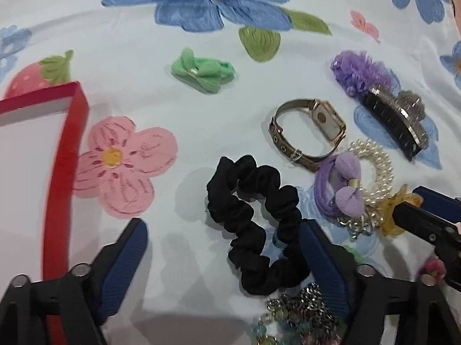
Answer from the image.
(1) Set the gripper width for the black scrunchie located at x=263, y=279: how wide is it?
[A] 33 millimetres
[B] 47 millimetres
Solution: [B]
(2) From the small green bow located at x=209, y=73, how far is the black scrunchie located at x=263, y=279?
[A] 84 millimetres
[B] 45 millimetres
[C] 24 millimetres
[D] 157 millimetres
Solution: [D]
